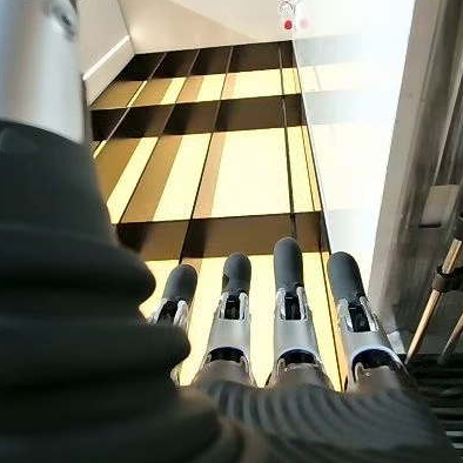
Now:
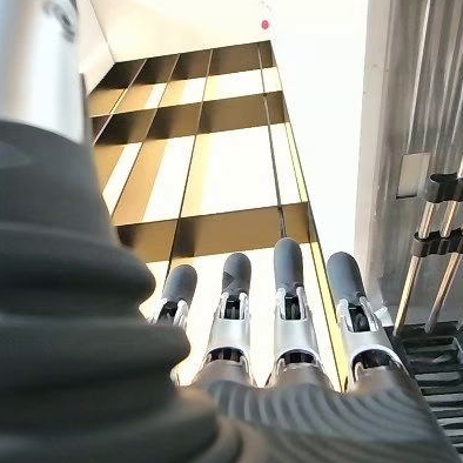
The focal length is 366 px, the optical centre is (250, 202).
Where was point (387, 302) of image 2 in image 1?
[399, 327]
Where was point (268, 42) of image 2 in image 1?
[289, 43]
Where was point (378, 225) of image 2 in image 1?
[398, 252]
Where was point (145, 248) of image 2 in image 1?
[155, 247]
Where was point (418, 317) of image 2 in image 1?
[432, 347]
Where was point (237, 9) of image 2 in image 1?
[261, 7]
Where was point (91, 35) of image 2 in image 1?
[112, 26]
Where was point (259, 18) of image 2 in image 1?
[282, 18]
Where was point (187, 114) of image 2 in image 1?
[204, 112]
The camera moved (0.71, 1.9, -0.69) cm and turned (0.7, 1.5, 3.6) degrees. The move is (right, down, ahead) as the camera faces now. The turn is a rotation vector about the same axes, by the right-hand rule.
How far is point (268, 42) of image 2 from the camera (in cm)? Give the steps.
Match in image 1: (289, 43)
Lens distortion: small
With the camera's turn undone = (289, 43) rotated by (-0.7, -1.5, -3.6) degrees = (269, 47)
Parallax in y = 47 - 42 = 5 px, too small to triangulate
Depth by eye ≈ 161.8 cm
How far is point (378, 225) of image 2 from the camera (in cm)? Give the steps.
Match in image 1: (398, 252)
Lens distortion: small
With the camera's turn undone = (398, 252) rotated by (-0.7, -1.5, -3.6) degrees = (390, 247)
Parallax in y = 247 - 225 = 22 px
Pixels from centre = 247 - 202 = 45 px
Depth = (focal length * move down - pixels from centre * move ahead) / parallax = (366 * 1.9 - 45 * (-0.69)) / 22 = (695.4 - (-31.05)) / 22 = 726.45 / 22 = 33.0 cm
